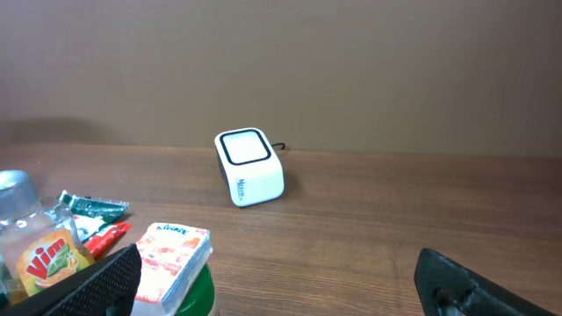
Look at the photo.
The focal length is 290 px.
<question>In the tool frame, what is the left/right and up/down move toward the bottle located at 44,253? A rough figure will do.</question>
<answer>Left 8 inches, then down 4 inches.</answer>
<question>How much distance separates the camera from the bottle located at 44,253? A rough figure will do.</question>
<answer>~9 inches.</answer>
